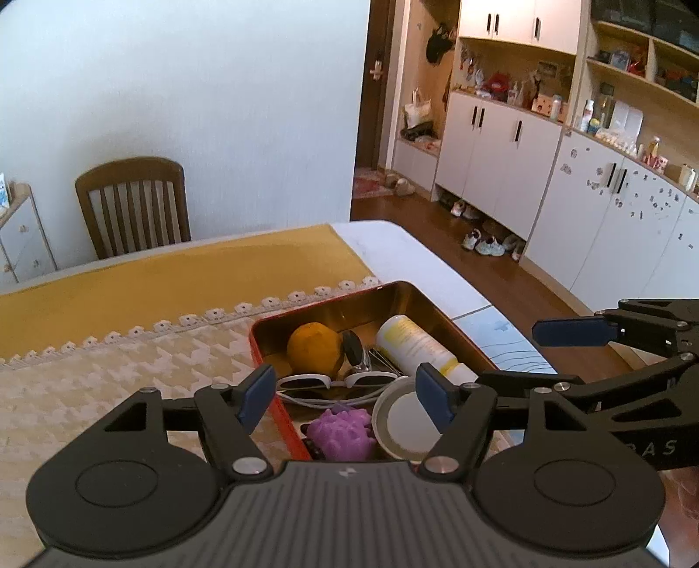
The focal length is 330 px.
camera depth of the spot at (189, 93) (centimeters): 82.6
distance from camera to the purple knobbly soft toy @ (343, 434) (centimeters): 21.5
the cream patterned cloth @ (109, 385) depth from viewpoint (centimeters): 27.0
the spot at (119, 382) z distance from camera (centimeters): 27.5
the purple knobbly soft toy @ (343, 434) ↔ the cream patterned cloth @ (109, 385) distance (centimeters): 25.6
